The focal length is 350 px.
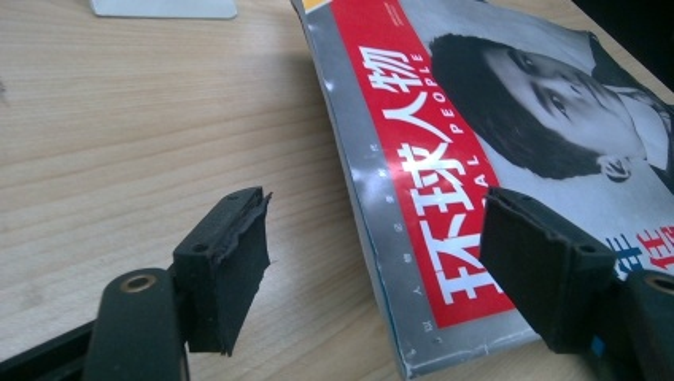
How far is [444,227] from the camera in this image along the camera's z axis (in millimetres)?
131

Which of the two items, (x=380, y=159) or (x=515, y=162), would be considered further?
(x=515, y=162)

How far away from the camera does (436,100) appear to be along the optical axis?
0.166 meters

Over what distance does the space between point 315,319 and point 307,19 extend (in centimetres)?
14.5

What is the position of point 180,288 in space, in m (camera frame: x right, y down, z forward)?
(-0.031, 0.019, 0.067)

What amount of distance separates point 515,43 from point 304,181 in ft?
0.550

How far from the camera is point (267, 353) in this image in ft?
0.462

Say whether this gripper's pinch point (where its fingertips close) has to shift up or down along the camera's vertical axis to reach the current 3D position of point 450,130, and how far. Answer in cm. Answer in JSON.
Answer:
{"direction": "up", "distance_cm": 3.5}

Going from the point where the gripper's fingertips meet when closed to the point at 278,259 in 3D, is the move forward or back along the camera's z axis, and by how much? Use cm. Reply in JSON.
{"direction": "forward", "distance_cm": 4.9}

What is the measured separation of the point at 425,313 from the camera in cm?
11.4

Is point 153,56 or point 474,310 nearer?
point 474,310

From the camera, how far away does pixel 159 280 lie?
0.215 ft

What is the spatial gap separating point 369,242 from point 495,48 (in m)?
0.164

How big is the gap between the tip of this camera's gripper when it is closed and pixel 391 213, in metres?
0.018

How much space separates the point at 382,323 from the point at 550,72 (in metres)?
0.187

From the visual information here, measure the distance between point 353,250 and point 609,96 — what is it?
205 mm

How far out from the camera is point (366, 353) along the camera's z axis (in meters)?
0.154

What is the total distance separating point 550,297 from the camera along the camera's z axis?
0.071 m

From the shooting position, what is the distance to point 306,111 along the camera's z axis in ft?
0.703

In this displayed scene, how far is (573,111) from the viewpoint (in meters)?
0.201

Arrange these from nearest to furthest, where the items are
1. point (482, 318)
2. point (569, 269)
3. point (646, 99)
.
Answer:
point (569, 269)
point (482, 318)
point (646, 99)

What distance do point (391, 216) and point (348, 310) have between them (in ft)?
0.194

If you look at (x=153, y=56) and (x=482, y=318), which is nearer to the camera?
(x=482, y=318)

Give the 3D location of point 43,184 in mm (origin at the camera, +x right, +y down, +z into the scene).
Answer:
(-124, -2, 145)

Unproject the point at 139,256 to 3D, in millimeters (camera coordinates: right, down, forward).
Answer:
(-83, 28, 143)

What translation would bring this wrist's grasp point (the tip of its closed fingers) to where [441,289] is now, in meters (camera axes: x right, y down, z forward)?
(0.026, 0.027, 0.006)

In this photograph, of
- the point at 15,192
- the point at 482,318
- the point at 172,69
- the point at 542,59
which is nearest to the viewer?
the point at 482,318
